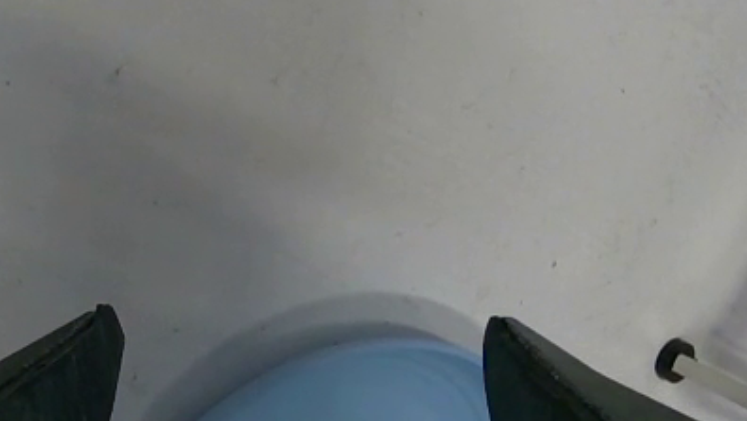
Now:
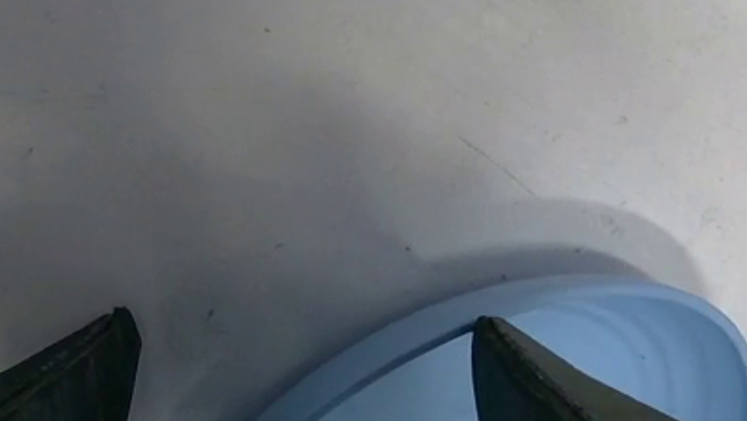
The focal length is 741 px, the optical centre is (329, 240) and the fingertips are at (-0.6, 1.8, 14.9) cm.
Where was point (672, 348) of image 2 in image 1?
[474, 397]
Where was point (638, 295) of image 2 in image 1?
[444, 352]
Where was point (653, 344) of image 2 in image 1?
[461, 394]
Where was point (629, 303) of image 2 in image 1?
[438, 359]
